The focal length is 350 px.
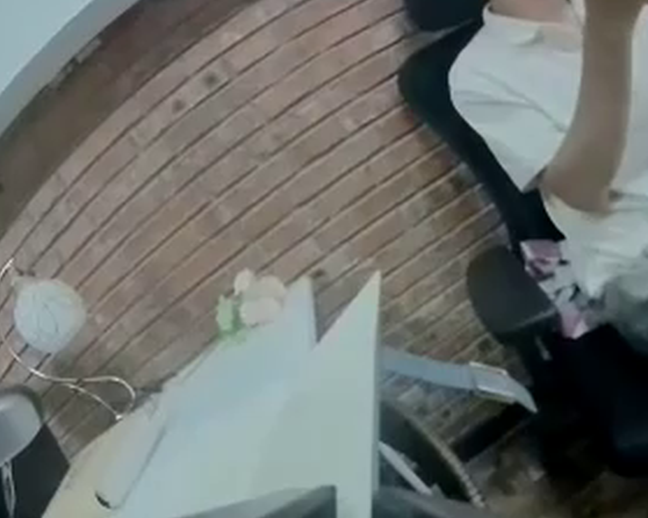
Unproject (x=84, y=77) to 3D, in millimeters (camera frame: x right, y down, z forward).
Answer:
(-525, -408, 680)

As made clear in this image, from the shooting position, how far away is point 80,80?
0.679 meters

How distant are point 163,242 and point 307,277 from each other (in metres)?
0.328

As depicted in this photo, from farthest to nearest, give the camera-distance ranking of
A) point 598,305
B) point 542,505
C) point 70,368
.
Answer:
point 70,368
point 542,505
point 598,305

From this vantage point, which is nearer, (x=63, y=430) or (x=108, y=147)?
(x=108, y=147)

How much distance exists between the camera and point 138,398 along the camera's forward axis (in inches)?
25.40

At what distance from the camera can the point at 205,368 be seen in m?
0.644

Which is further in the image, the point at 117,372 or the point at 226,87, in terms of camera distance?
the point at 117,372

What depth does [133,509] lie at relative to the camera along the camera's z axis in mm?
321

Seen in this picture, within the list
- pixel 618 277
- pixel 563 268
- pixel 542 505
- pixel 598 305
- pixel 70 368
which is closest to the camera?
pixel 618 277

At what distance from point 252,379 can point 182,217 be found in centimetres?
45.1

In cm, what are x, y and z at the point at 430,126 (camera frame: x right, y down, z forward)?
(21.6, -28.1, 70.0)

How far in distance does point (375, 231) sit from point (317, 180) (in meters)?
0.169

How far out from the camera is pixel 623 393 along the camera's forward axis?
36.3 cm

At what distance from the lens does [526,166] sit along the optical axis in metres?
0.492

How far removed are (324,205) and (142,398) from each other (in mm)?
556

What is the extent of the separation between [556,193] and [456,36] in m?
0.406

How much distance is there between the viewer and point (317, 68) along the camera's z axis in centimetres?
71.6

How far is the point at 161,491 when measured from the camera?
0.305m

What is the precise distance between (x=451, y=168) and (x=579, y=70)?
1.192 feet

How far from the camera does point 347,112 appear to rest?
0.734 metres

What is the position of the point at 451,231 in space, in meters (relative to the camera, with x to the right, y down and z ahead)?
(0.298, -0.071, 0.792)

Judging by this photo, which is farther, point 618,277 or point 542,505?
point 542,505
